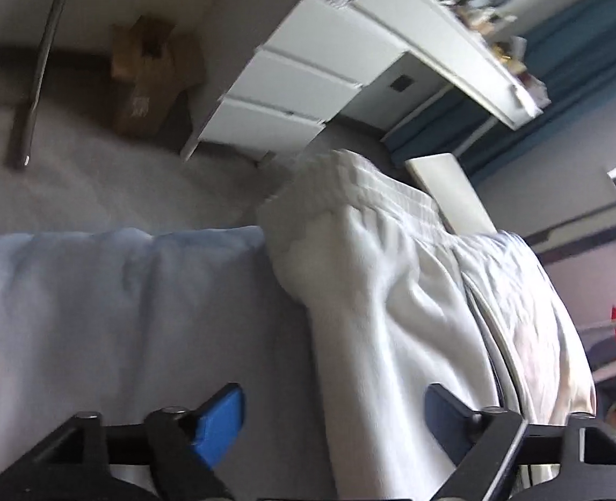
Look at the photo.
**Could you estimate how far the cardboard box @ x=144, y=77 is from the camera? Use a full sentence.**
The estimated depth of the cardboard box @ x=144, y=77 from the camera is 89.9 cm.

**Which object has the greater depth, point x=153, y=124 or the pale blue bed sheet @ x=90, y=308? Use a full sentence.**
From the camera's viewpoint, the farther of point x=153, y=124 and the pale blue bed sheet @ x=90, y=308 is point x=153, y=124.

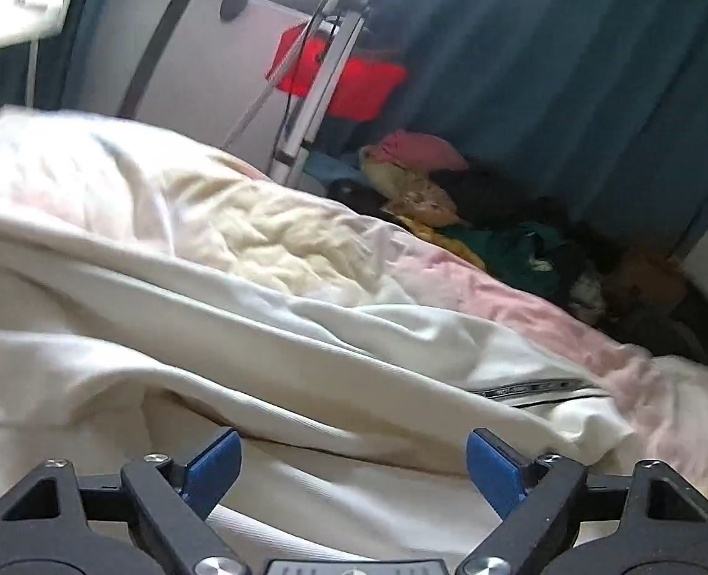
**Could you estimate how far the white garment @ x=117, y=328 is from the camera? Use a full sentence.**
The estimated depth of the white garment @ x=117, y=328 from the camera is 26.3 cm.

